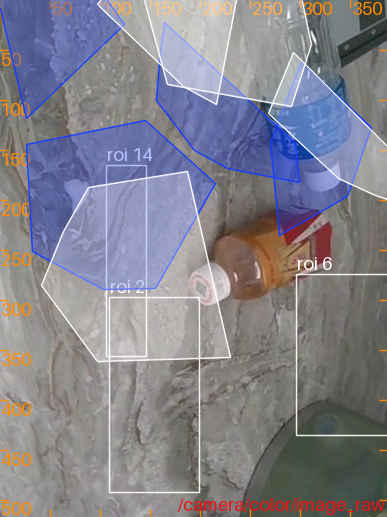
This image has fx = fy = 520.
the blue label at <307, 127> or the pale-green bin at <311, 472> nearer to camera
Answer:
blue label
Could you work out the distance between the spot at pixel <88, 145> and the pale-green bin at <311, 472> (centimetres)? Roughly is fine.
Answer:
40
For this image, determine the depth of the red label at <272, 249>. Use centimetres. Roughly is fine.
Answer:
41
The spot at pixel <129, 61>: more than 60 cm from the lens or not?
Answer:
No
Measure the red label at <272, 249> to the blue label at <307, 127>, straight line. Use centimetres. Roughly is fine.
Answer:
10
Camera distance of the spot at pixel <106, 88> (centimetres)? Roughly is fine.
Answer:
34
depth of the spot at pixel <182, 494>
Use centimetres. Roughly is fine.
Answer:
49
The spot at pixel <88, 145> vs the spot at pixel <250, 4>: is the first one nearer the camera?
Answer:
Yes
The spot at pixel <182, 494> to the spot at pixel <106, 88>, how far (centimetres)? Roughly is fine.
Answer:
37
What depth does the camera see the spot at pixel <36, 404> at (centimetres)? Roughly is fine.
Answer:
35
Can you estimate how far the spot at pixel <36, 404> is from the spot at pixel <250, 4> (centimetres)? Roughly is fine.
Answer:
33
